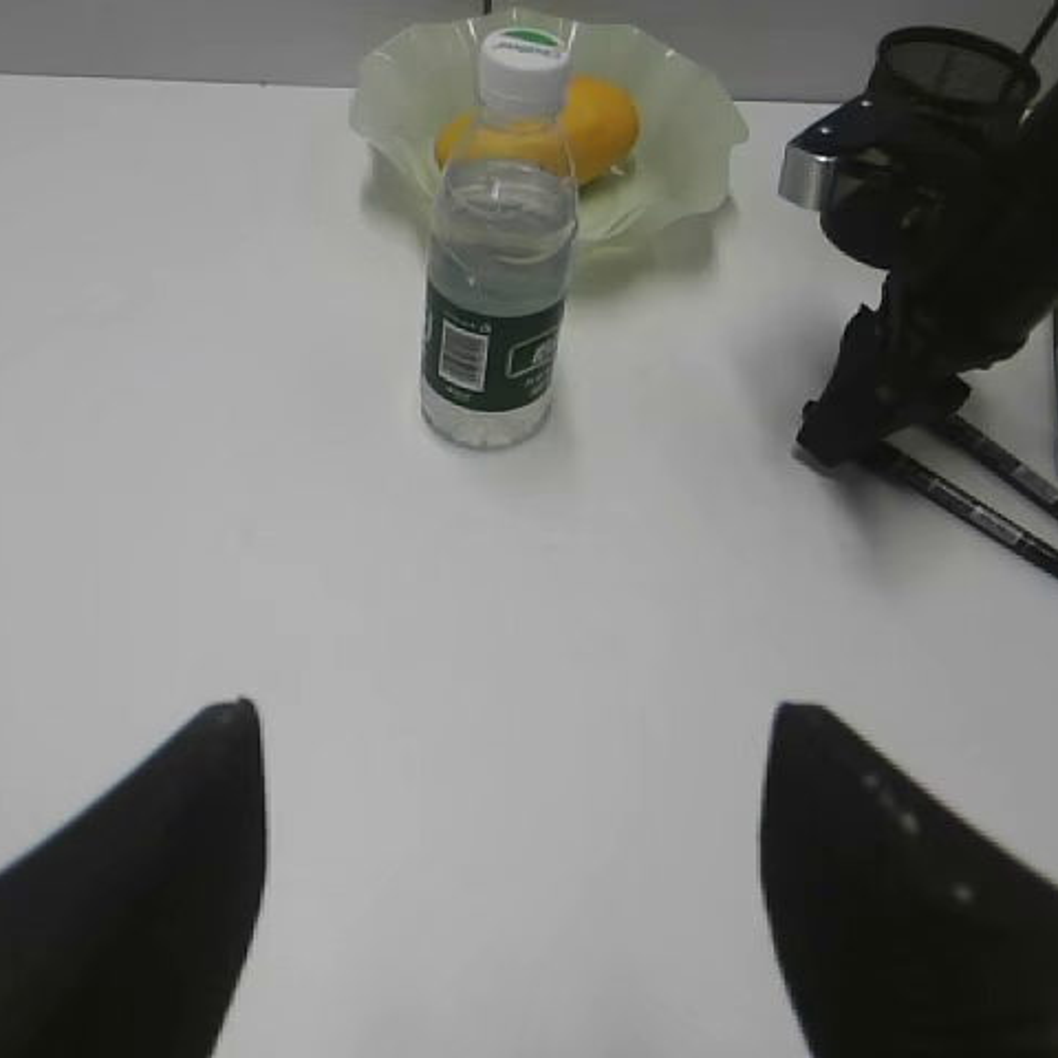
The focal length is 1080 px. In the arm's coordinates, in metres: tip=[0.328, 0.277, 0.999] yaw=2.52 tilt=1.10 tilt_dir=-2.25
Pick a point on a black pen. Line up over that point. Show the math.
Black pen: at (887, 461)
Going straight down, the gripper lands: below the image
Gap right in the image ≈ 0.200 m
Gap up in the image ≈ 0.284 m
Image right, in the arm's axes = (cos(yaw), sin(yaw)) = (cos(2.52), sin(2.52)) = (-0.813, 0.582)
Image up, in the arm's axes = (-sin(yaw), cos(yaw)) = (-0.582, -0.813)
Move = gap right × image right + gap up × image up = 0.200 × (-0.813, 0.582) + 0.284 × (-0.582, -0.813) = (-0.328, -0.114) m
New position = tip + move = (0.328, 0.277) + (-0.328, -0.114) = (0.000, 0.163) m
Length of the move = √((-0.328)² + (-0.114)²) = 0.347 m
Lined up before moving (within 0.02 m)? 0.347 ≥ 0.02, so no
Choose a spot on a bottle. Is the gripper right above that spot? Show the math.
Bottle: at (503, 210)
Going straight down, the gripper lands: below the image
Gap right in the image ≈ 0.014 m
Gap up in the image ≈ 0.288 m
Image right, in the arm's axes = (cos(yaw), sin(yaw)) = (cos(2.52), sin(2.52)) = (-0.813, 0.582)
Image up, in the arm's axes = (-sin(yaw), cos(yaw)) = (-0.582, -0.813)
Move = gap right × image right + gap up × image up = 0.014 × (-0.813, 0.582) + 0.288 × (-0.582, -0.813) = (-0.179, -0.226) m
New position = tip + move = (0.328, 0.277) + (-0.179, -0.226) = (0.149, 0.051) m
Length of the move = √((-0.179)² + (-0.226)²) = 0.288 m
Lined up (within 0.02 m)? 0.288 ≥ 0.02, so no
